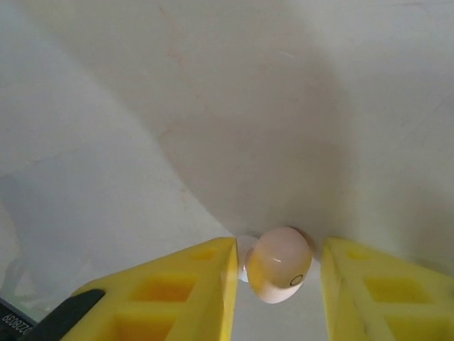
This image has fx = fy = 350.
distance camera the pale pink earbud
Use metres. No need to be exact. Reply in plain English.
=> From the look of it, the pale pink earbud is 0.09 meters from the camera.
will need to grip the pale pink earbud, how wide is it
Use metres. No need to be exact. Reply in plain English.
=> The physical width of the pale pink earbud comes out to 0.02 meters.
